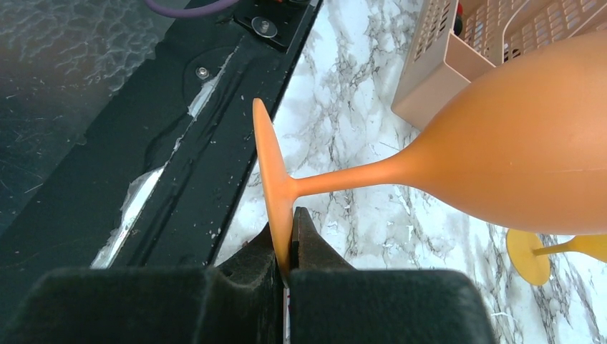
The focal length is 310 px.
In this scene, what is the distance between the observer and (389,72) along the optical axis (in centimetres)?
42.4

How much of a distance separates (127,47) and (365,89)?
26.1 cm

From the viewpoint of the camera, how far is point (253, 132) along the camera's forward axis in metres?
0.296

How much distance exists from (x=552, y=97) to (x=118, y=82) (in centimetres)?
29.1

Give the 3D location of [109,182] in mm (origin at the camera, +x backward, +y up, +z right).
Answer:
(-226, -6, -144)

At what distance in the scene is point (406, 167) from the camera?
0.402ft

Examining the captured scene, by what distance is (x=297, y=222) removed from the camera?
4.69 inches

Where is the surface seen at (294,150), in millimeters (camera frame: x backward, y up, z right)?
(-307, 23, -11)

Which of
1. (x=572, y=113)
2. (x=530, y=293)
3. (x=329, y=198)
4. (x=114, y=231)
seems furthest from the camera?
(x=530, y=293)

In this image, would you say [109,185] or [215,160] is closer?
[109,185]

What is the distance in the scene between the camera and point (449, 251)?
0.337 meters

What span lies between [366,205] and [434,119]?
0.196 m

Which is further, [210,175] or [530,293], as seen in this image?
[530,293]

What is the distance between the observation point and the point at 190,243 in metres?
0.234

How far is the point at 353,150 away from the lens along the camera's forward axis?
34.0 cm

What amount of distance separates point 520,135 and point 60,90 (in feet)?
0.978

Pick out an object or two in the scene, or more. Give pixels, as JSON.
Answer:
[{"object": "orange wine glass", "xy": [515, 157]}]

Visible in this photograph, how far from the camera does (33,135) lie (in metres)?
0.218
